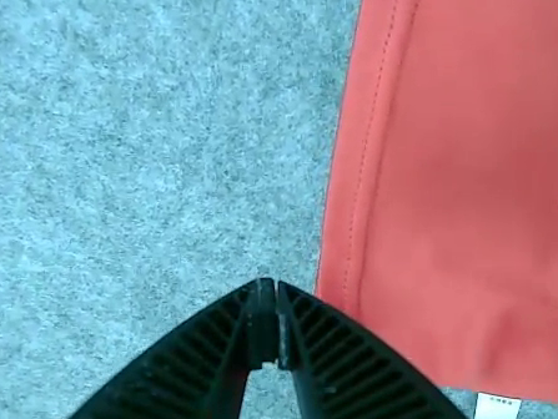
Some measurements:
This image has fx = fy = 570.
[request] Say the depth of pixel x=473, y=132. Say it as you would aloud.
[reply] Eighteen centimetres
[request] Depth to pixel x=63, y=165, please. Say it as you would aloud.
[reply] Twenty centimetres
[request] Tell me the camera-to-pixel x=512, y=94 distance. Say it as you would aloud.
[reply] Seventeen centimetres
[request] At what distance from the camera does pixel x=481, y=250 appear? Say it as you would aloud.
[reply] Nineteen centimetres
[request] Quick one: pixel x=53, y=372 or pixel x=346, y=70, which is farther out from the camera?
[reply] Pixel x=53, y=372
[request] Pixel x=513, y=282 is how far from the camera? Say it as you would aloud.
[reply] Nineteen centimetres
